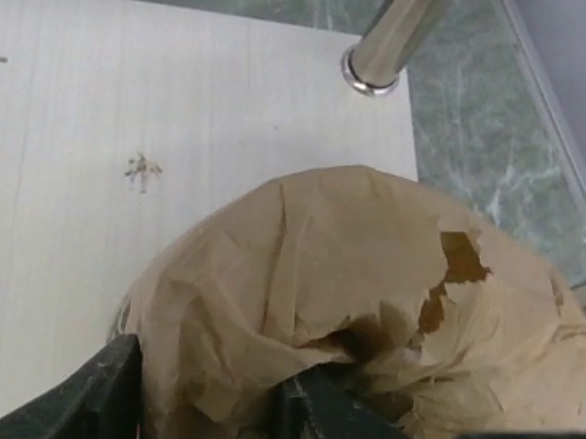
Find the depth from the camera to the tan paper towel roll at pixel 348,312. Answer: 0.118 m
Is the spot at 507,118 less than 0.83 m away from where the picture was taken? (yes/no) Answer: yes
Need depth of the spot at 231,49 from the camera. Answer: 0.309 m
